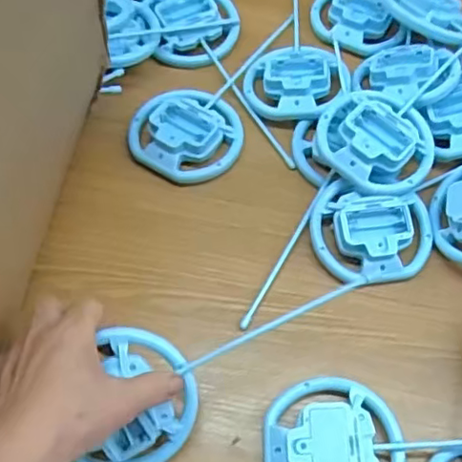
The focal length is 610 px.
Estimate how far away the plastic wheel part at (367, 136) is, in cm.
54.0
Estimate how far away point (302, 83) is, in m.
0.576
